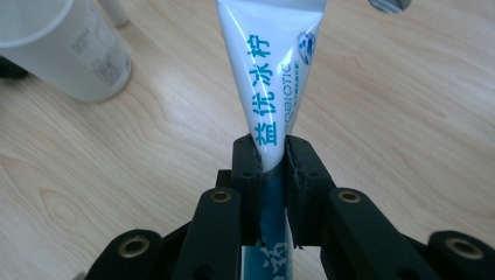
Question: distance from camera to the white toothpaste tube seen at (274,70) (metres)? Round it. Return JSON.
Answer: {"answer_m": 0.09}

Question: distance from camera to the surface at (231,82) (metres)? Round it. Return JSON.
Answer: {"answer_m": 0.25}

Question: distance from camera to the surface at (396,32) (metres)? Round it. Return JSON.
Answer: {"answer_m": 0.27}

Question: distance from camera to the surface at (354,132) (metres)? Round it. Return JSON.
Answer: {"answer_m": 0.24}

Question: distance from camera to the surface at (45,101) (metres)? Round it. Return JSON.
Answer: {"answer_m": 0.25}

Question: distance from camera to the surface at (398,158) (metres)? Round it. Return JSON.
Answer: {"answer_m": 0.23}

